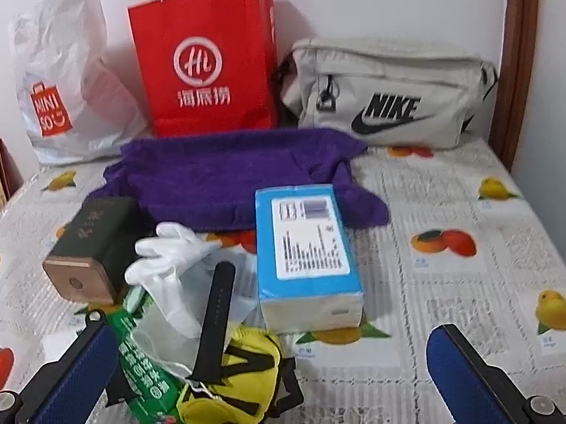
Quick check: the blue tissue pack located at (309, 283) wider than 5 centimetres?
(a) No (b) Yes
(b)
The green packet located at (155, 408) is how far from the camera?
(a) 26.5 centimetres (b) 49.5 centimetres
(a)
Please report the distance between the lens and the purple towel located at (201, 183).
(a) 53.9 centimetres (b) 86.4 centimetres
(a)
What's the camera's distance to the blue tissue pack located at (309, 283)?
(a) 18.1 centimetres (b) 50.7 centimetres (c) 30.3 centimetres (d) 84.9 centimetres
(c)
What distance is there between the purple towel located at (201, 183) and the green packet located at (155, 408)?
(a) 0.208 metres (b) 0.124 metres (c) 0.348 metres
(c)
